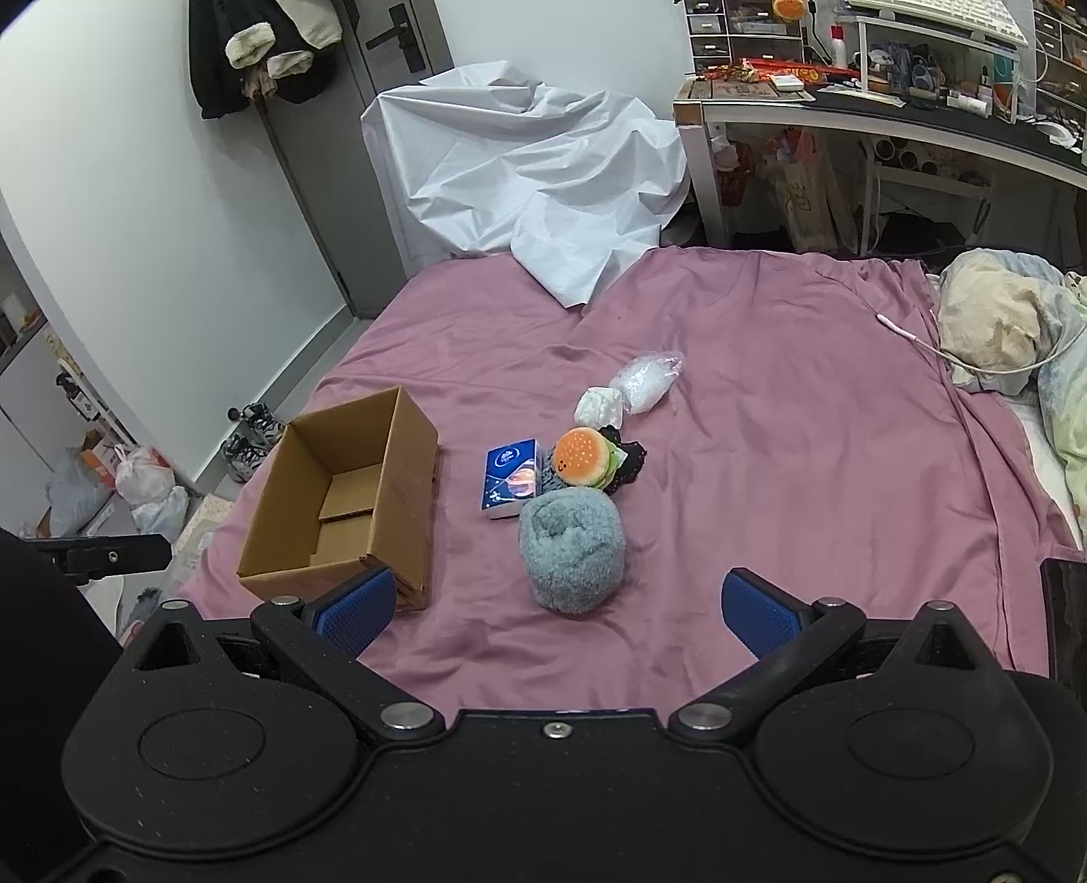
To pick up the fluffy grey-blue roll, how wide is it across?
about 7.5cm
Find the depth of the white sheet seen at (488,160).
about 91.2cm
